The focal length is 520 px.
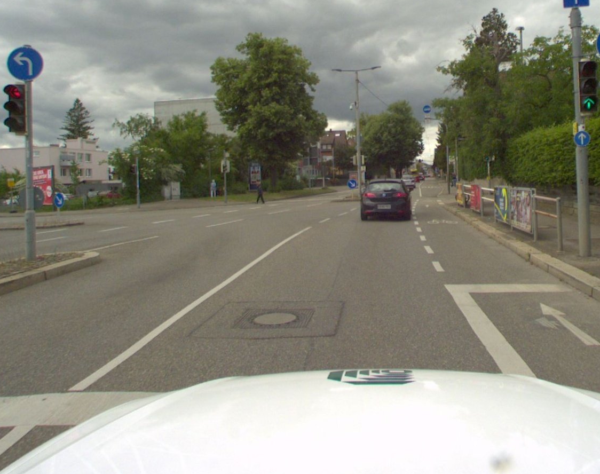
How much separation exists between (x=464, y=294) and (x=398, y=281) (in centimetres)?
119

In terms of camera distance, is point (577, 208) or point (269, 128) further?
point (269, 128)

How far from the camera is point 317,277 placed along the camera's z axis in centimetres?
794

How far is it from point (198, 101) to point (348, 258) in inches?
2440

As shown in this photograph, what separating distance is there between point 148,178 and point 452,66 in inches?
969

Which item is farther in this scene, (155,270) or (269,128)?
(269,128)

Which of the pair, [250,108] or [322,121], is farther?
[322,121]

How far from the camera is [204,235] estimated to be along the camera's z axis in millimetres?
14707

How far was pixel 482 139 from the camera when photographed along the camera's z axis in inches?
839

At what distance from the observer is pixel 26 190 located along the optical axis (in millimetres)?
46611

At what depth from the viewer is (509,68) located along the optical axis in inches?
817

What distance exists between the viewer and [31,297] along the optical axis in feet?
25.5

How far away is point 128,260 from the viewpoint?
10.6m

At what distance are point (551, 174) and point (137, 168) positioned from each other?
101ft

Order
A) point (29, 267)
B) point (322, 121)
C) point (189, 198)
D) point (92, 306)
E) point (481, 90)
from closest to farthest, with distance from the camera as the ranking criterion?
point (92, 306)
point (29, 267)
point (481, 90)
point (189, 198)
point (322, 121)

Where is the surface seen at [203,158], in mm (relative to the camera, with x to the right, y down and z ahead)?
(-8951, -7538, 50329)

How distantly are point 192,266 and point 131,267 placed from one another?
44.6 inches

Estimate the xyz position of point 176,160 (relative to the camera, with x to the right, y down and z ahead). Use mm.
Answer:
(-10175, -6512, 44924)

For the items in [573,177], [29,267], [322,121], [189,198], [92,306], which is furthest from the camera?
[322,121]

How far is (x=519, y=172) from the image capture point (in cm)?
1929

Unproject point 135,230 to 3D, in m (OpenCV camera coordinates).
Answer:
(-5.15, -0.28, 17.54)

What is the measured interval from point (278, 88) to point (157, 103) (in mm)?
29678

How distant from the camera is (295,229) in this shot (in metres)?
15.3
